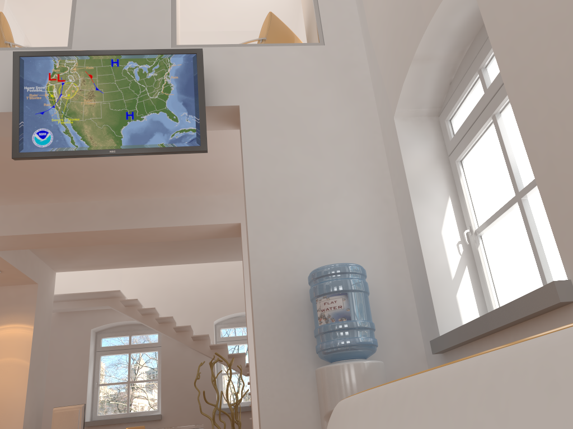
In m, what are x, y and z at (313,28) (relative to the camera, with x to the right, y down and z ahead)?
(0.23, -1.64, 4.39)

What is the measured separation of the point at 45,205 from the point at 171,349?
4.26 m

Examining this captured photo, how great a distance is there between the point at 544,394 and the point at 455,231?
3.04 meters

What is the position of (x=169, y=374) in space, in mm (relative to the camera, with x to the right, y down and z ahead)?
(-2151, 2956, 9149)

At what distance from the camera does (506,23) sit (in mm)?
2157

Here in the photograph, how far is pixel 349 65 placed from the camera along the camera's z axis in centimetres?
423

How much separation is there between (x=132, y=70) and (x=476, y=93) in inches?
100

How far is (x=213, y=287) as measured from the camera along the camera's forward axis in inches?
388

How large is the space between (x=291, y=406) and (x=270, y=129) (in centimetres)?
205

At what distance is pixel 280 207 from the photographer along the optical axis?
3.64 meters

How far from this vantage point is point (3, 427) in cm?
689

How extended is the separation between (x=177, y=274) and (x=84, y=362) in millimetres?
2305

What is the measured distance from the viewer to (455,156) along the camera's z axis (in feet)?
11.2

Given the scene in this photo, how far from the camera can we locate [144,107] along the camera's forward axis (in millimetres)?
3716

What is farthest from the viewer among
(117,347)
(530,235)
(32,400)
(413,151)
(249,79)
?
(117,347)

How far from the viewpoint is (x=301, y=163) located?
12.5 ft

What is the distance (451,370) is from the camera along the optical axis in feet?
2.14

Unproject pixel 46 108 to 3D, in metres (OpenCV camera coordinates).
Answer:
(-1.76, -0.78, 3.64)

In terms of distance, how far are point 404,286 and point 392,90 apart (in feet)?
4.71

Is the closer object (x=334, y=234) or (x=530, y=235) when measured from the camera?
(x=530, y=235)

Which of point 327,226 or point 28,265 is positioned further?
point 28,265

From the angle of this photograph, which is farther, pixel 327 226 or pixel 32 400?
pixel 32 400

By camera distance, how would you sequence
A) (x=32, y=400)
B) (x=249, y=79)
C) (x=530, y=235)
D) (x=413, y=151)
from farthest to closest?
(x=32, y=400) > (x=249, y=79) > (x=413, y=151) > (x=530, y=235)
